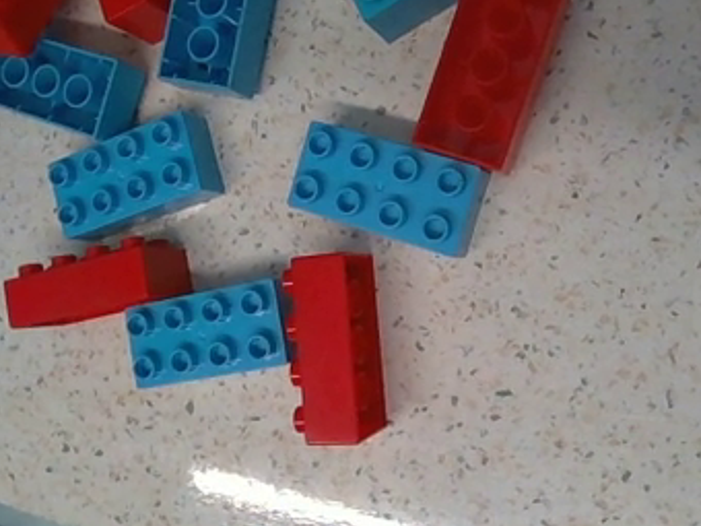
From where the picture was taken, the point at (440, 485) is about 286 mm away.
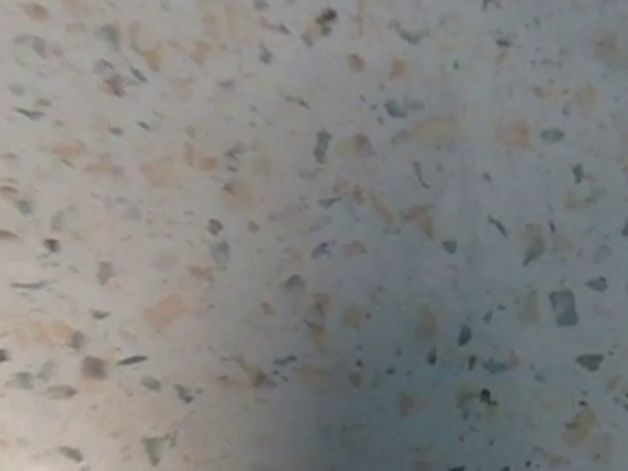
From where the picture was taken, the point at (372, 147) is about 102 mm away.
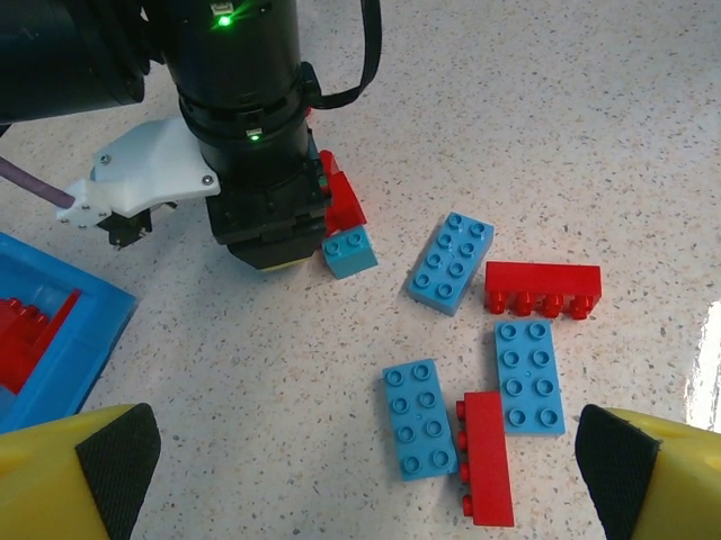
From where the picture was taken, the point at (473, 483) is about 218 mm away.
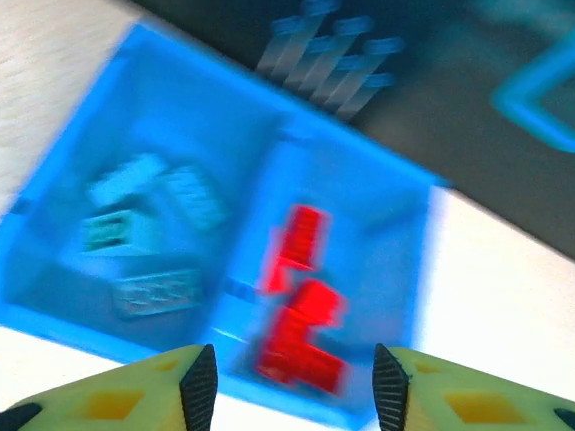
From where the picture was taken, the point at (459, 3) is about 340 mm away.
